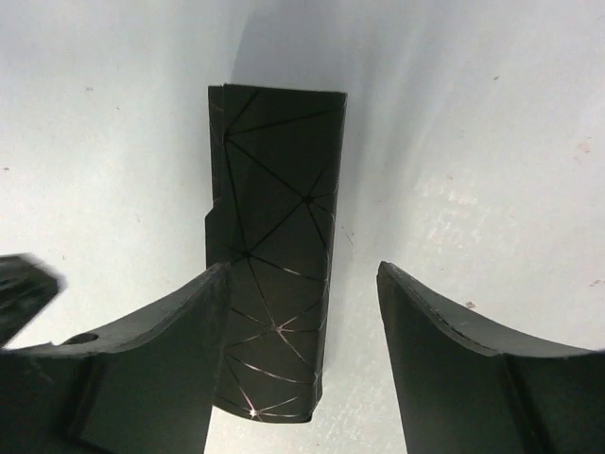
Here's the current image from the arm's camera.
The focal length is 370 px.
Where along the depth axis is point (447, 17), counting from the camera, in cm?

14.9 cm

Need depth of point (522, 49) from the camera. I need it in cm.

14.9 cm

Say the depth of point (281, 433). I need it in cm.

23.7 cm

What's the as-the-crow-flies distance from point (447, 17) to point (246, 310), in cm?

15.2 cm

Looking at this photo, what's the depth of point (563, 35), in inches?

5.7 in

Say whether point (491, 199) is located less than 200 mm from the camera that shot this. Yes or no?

yes

